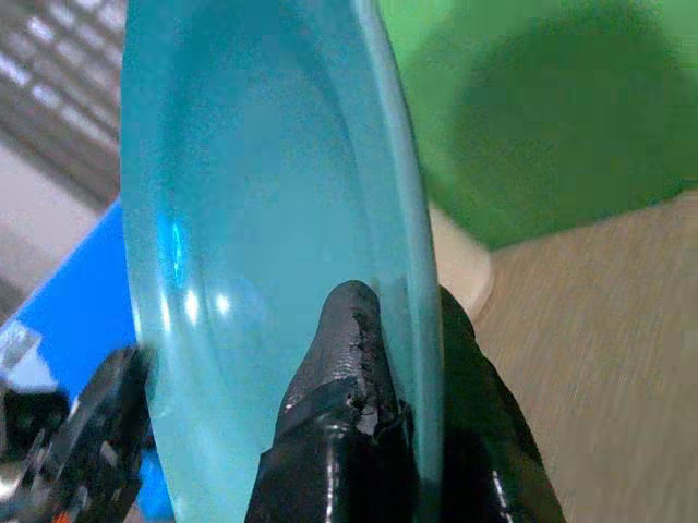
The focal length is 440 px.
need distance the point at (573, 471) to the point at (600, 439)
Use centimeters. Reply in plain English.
Straight-line distance, the point at (573, 471) to the point at (600, 439): 2 cm.
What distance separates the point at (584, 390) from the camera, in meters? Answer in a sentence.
The estimated depth of the point at (584, 390) from the camera is 0.24 m.
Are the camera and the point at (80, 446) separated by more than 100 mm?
yes
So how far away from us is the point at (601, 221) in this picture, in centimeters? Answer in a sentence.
Measured from the camera, the point at (601, 221) is 31 cm away.
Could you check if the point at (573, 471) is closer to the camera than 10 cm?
no
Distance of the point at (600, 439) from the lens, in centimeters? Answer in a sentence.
Seen from the camera, the point at (600, 439) lies at a depth of 22 cm.
